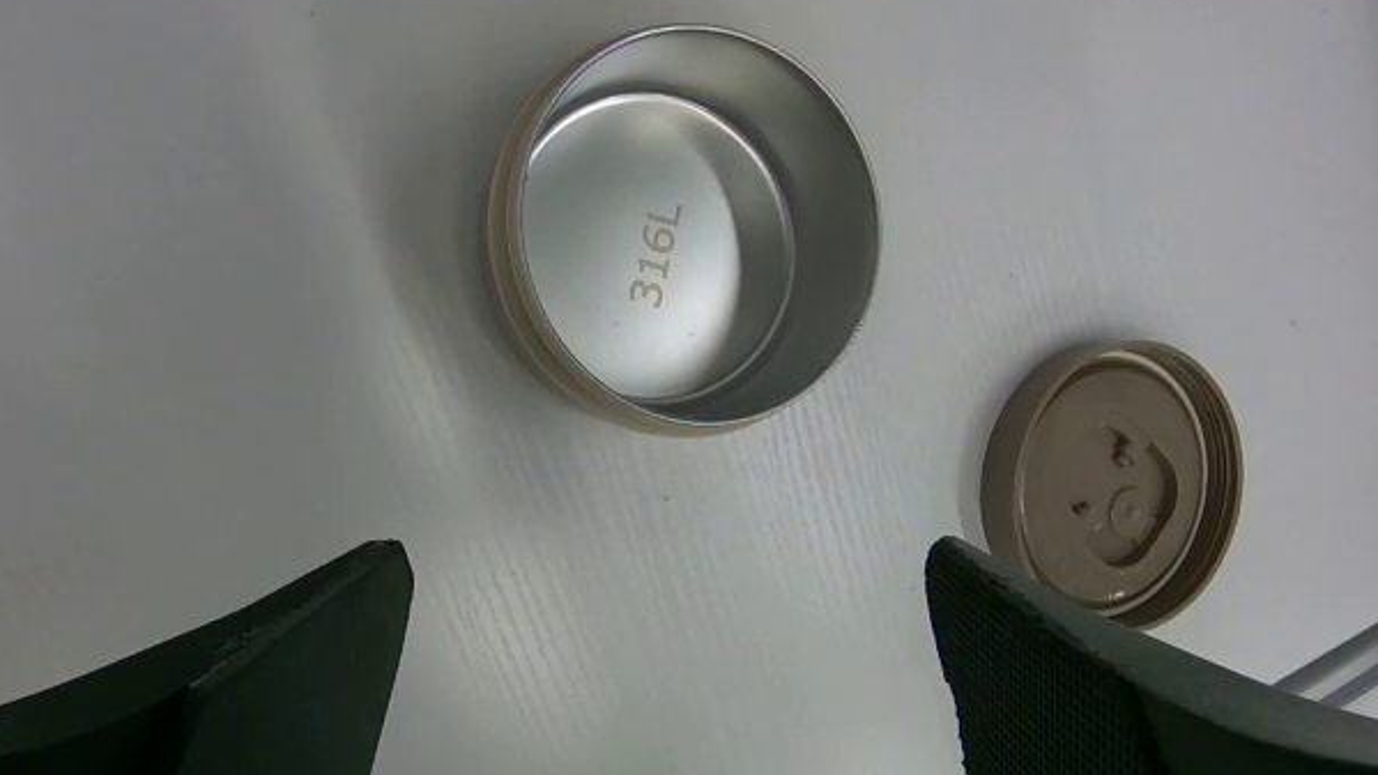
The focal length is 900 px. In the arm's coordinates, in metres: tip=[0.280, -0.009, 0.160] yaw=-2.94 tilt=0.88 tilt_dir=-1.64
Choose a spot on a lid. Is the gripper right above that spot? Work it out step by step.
Lid: pixel (1109, 493)
Going straight down, the gripper lands at: (524, 494)
Gap right in the image ≈ 0.237 m
Gap up in the image ≈ -0.008 m
Image right, in the arm's axes = (cos(yaw), sin(yaw)) = (cos(-2.94), sin(-2.94)) = (-0.980, -0.200)
Image up, in the arm's axes = (-sin(yaw), cos(yaw)) = (0.200, -0.980)
Move = gap right × image right + gap up × image up = 0.237 × (-0.980, -0.200) + (-0.008) × (0.200, -0.980) = (-0.234, -0.040) m
Target = tip + move = (0.280, -0.009) + (-0.234, -0.040) = (0.046, -0.049) m
Length of the move = √((-0.234)² + (-0.040)²) = 0.237 m
Lined up (within 0.02 m)? 0.237 ≥ 0.02, so no
